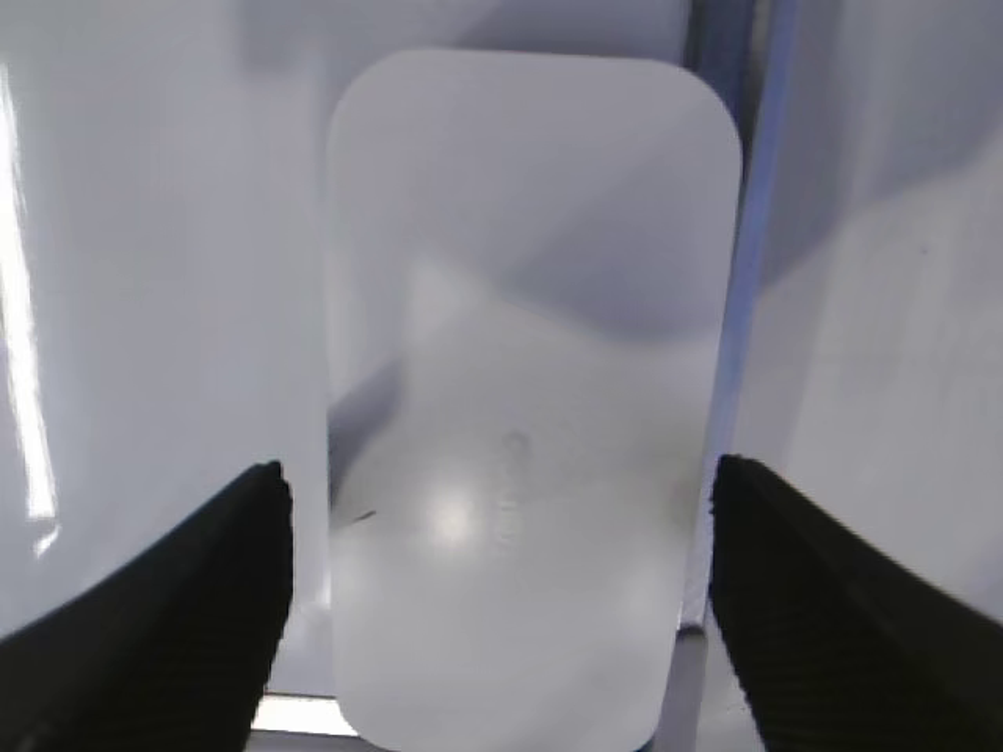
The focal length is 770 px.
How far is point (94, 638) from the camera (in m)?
0.074
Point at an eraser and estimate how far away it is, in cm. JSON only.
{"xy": [525, 392], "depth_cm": 12.4}
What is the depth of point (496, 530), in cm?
13.1
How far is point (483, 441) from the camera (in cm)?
12.7
